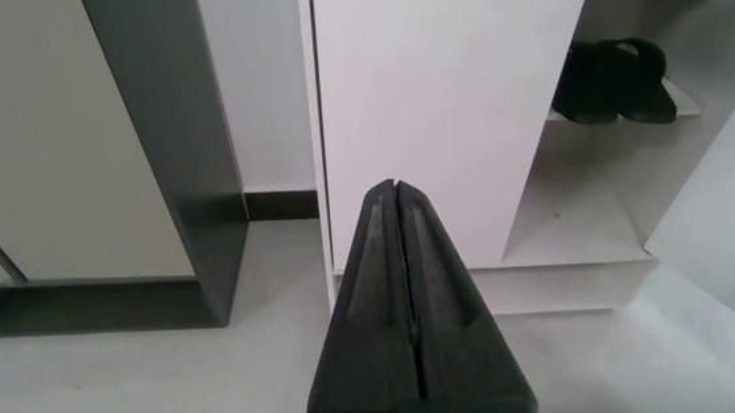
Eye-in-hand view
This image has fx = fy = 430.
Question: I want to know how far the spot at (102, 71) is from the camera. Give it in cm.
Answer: 41.8

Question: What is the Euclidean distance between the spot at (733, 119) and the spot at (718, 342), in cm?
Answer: 41.1

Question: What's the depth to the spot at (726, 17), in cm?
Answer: 53.1

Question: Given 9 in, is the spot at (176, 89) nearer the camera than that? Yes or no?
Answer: no

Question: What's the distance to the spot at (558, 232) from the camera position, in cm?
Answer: 69.6

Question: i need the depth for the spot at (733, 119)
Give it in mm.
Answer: 520

